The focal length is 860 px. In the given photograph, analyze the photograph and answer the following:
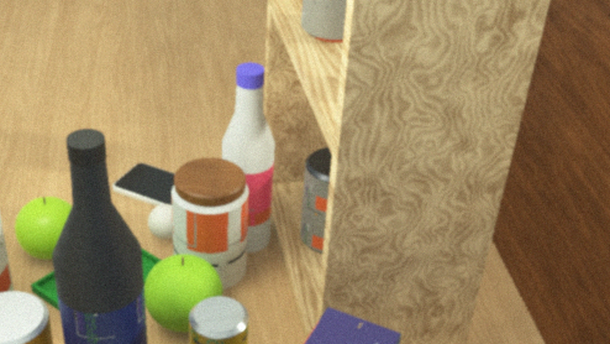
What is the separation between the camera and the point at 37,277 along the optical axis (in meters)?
0.975

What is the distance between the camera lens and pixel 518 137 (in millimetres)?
1577

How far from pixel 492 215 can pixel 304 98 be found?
346 mm

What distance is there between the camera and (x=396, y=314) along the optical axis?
0.853 meters

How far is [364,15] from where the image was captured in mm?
662

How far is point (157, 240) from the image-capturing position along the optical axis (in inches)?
41.16

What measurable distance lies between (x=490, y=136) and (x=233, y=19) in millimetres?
927

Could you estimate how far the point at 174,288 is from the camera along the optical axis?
0.873m

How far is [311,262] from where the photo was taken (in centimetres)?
100.4

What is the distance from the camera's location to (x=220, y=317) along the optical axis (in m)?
0.750

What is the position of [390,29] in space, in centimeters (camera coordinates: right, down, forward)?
(6.6, -11.0, 67.3)

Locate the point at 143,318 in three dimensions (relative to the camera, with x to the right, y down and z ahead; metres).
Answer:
(-0.146, 0.132, 0.767)

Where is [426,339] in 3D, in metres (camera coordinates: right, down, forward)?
(0.125, 0.172, 0.882)

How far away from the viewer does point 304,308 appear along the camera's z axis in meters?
0.938
